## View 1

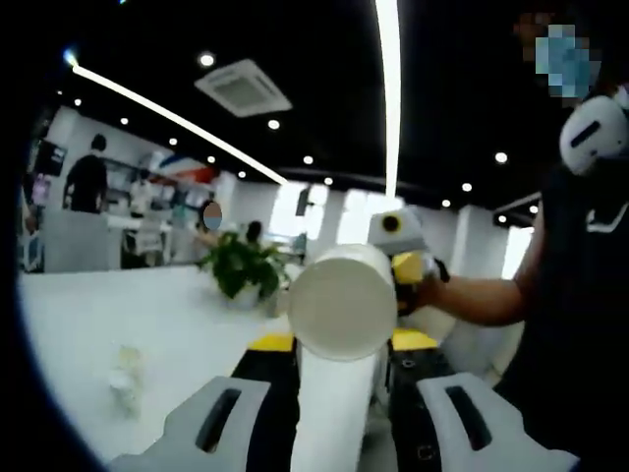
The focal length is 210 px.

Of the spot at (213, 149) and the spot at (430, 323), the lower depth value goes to the spot at (430, 323).
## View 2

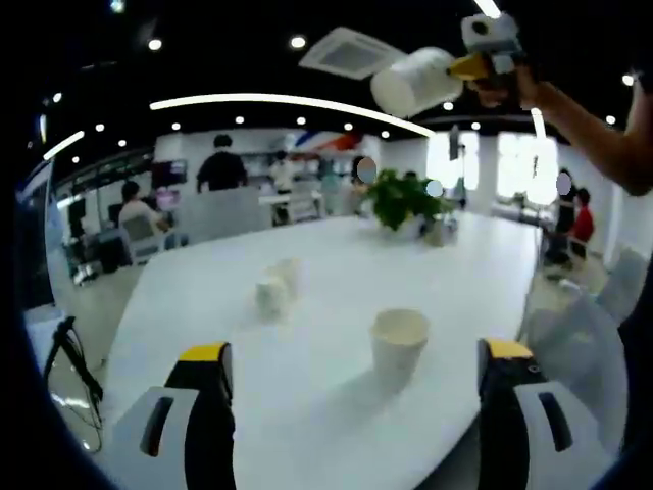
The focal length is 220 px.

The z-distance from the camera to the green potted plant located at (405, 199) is 0.81 m.
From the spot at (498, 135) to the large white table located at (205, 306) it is 5.99 m.
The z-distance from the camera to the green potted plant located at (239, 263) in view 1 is 0.70 m.
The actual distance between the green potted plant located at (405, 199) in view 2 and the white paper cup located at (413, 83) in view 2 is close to 0.69 m.
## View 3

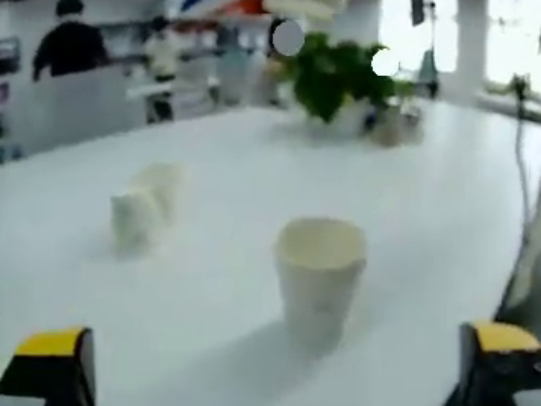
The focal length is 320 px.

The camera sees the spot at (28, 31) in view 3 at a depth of 3.24 m.
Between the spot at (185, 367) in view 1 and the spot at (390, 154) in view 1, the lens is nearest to the spot at (185, 367) in view 1.
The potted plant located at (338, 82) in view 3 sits 0.78 m from the camera.
